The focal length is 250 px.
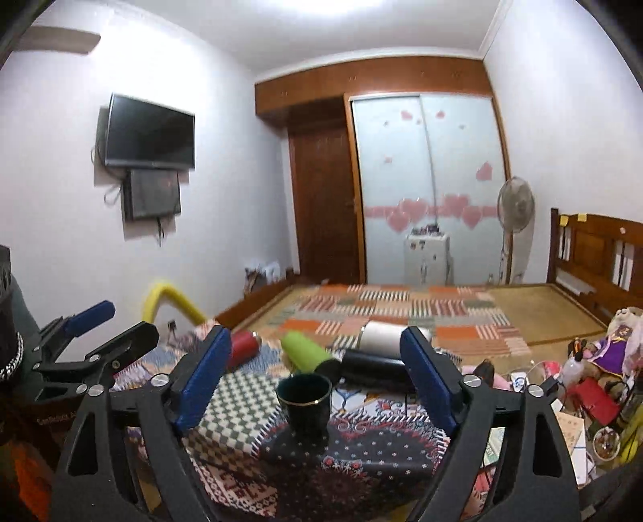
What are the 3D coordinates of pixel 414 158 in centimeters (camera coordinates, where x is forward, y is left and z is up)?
(200.6, -92.3, 99.1)

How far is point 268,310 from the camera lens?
1.316 meters

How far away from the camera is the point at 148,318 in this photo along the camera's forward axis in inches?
46.82

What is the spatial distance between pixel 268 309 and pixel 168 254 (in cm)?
75.6

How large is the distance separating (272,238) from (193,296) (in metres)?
1.351

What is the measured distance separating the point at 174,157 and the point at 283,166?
190.5 centimetres

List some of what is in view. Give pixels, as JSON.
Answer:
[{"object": "cup", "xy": [304, 404]}]

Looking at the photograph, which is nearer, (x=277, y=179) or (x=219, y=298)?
(x=219, y=298)

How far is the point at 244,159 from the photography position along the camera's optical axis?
7.271 feet

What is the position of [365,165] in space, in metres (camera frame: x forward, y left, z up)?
(2.188, -0.481, 0.959)

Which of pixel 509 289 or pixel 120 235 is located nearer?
pixel 120 235

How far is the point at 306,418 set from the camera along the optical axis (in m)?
0.268

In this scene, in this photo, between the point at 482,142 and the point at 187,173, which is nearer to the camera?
the point at 187,173

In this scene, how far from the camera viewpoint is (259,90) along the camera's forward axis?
2.261 meters

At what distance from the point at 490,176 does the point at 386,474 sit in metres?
2.447

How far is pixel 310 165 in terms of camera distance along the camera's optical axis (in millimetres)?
2949

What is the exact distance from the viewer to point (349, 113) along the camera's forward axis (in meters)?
2.062

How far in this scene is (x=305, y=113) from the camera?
8.084 ft
